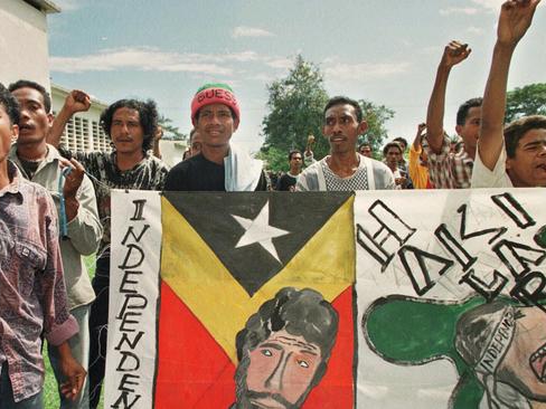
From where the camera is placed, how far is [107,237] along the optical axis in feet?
8.43

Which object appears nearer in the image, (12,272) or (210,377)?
(12,272)

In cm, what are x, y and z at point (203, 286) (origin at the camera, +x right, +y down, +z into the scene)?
(-34, 40, 220)

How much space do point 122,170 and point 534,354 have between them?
2405 millimetres

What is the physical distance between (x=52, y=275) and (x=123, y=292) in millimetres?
525

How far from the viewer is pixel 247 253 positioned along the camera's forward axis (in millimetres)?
2224

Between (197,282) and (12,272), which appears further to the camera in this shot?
(197,282)

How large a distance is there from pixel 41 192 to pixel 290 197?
112cm

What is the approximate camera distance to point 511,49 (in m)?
2.16

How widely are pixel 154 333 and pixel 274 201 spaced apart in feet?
2.82

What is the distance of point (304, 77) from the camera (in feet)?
149

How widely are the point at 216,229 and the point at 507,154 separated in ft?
5.25

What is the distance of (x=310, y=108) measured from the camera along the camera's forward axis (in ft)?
141

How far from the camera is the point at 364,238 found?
2251mm

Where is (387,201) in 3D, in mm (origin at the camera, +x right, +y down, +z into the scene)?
(556, -14, 2287)

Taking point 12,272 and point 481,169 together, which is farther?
point 481,169

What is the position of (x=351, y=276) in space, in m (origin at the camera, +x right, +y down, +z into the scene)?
(0.37, 0.34, 2.21)

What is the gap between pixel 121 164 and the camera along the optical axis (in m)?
2.87

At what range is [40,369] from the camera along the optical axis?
1.63m

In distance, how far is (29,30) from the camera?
10.6m

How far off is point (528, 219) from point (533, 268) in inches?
9.0
